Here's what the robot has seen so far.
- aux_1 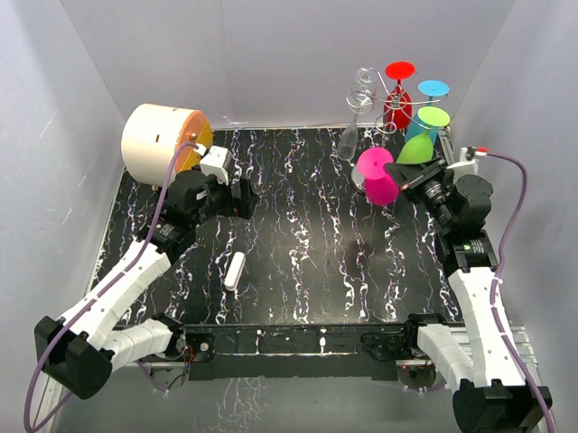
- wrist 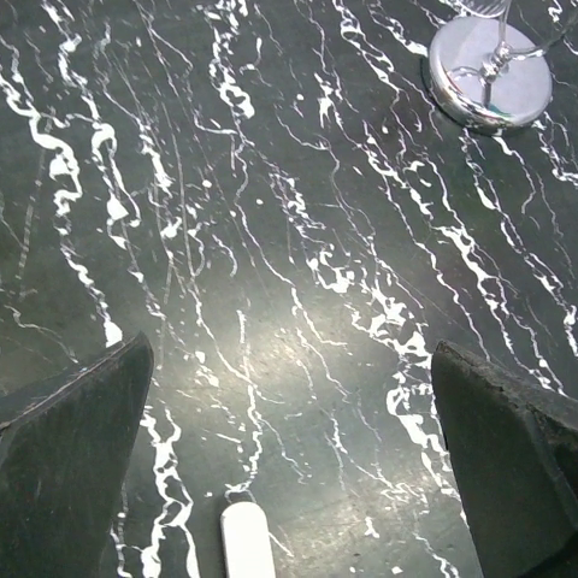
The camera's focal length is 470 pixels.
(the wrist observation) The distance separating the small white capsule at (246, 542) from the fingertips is 211 millimeters.
